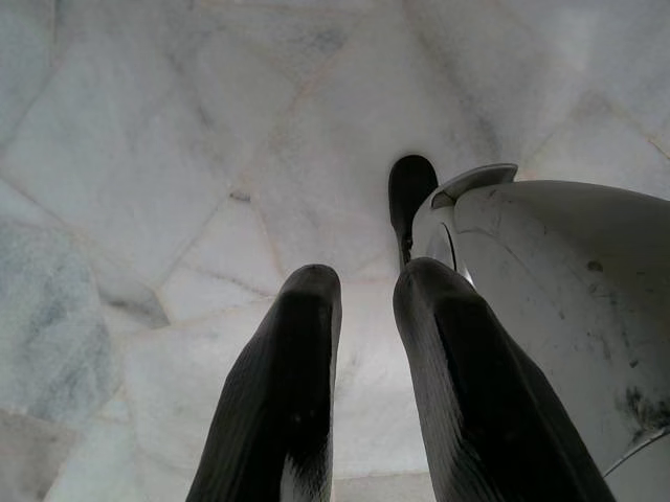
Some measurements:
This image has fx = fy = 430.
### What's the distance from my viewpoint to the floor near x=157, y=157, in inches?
25 in

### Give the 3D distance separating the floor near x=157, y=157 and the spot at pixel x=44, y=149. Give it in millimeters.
179 mm

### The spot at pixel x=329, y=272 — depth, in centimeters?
9 cm

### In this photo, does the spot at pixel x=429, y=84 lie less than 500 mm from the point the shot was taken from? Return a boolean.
false

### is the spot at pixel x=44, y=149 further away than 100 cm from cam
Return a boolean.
false

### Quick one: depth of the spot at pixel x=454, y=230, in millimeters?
287 mm

